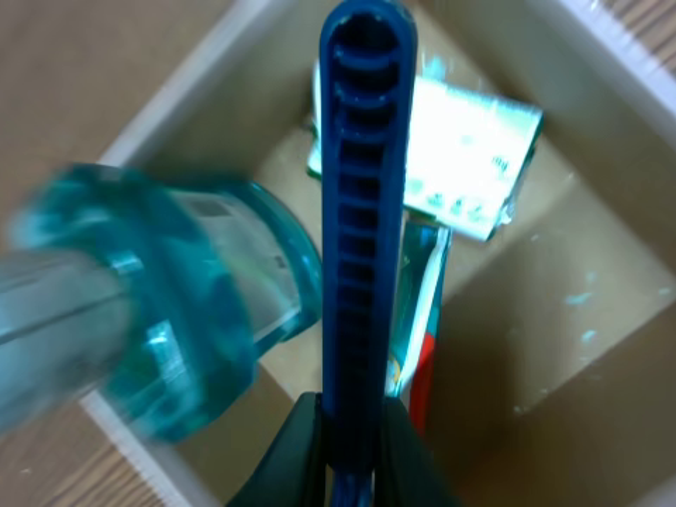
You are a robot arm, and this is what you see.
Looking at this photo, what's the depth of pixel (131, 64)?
25.0 centimetres.
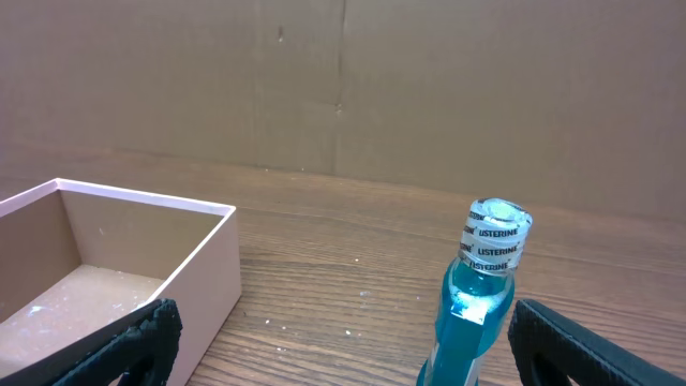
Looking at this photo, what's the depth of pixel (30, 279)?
31.9 centimetres.
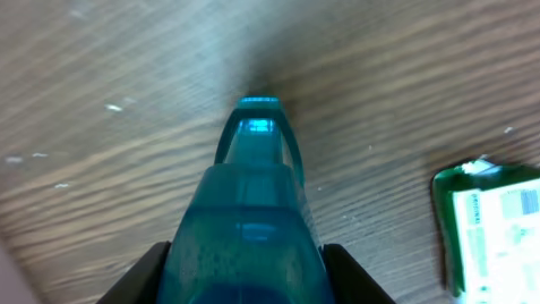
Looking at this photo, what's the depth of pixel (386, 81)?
20.7 centimetres.
